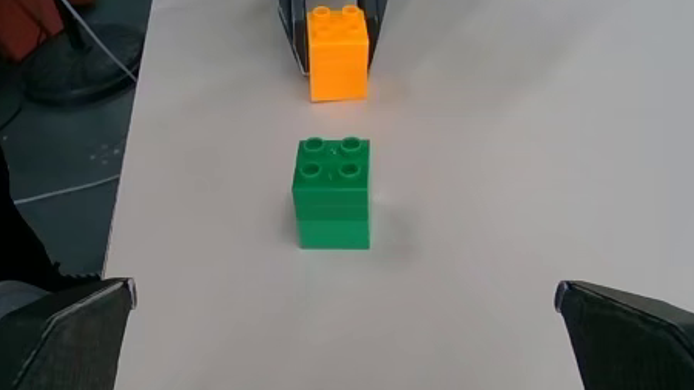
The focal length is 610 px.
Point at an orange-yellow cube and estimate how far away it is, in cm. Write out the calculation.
Position in the image: (336, 33)
Edges: (339, 13), (339, 99)
Apparent size = 99 - 13 = 86 px
Actual size ≈ 4.5 cm
Depth = focal length · actual size / apparent size = 610 · 4.5 / 86 = 31.9 cm
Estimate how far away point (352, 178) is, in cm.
24.0
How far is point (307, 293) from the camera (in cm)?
25.2
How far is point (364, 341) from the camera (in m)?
0.232
